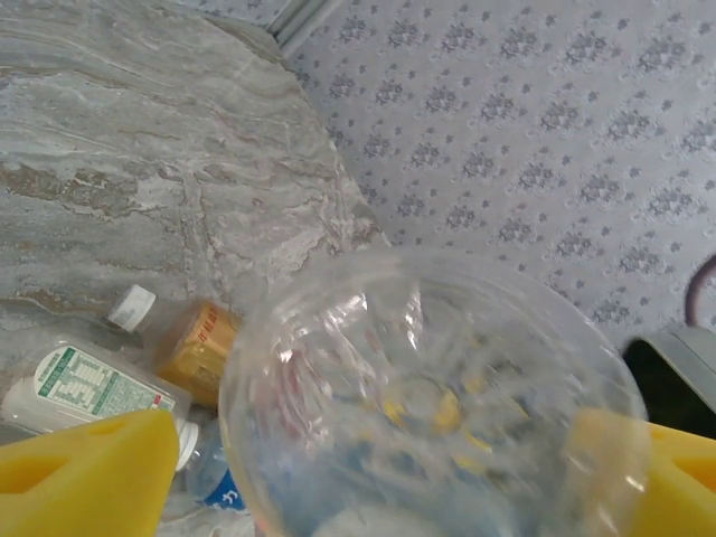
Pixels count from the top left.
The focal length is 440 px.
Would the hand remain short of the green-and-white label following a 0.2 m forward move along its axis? No
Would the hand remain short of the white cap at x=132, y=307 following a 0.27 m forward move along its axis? No
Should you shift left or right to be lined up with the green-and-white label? Left
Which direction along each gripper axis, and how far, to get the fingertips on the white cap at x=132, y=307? Left: 0.160 m, then down: 0.079 m, then forward: 0.185 m
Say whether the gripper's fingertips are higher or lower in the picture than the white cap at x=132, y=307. Lower
